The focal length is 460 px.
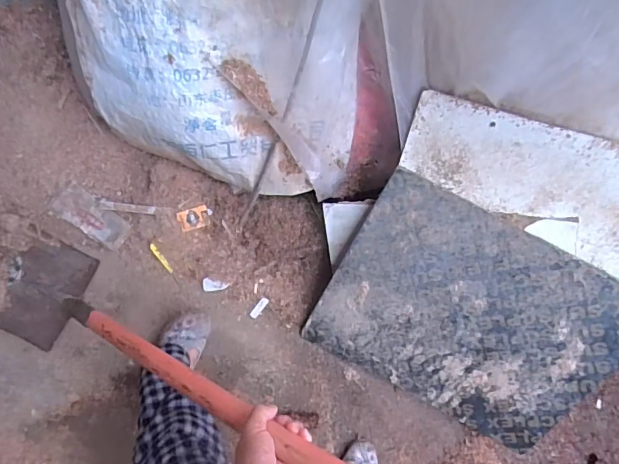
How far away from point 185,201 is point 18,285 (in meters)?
0.398

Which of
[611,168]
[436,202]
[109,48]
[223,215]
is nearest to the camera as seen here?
[109,48]

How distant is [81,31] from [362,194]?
2.105 feet

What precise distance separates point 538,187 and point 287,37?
525 millimetres

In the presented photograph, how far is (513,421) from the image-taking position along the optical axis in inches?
41.90

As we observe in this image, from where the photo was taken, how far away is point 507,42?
26.21 inches

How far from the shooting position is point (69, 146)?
3.153ft

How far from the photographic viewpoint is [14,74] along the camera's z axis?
875 mm

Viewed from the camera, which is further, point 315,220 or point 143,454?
point 315,220

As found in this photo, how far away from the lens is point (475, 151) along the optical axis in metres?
0.855

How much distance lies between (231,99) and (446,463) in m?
0.981

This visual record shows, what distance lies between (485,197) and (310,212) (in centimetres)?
38.7

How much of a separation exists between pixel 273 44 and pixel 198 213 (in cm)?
42.0

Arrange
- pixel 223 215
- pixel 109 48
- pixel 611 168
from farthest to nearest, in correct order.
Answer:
pixel 223 215, pixel 611 168, pixel 109 48

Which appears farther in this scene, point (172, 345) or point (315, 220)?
point (315, 220)

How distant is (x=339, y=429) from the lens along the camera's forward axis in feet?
3.616

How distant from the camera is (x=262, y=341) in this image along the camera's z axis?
1.099 m

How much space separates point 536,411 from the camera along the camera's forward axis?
1038 mm

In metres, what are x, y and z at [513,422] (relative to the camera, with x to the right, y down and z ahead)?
(0.464, 0.436, 1.065)

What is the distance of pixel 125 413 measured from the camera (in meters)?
1.018

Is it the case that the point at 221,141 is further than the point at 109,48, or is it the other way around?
the point at 221,141

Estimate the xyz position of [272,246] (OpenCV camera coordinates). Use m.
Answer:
(-0.088, 0.035, 1.088)

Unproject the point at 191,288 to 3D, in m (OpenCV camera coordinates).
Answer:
(-0.277, 0.131, 1.081)
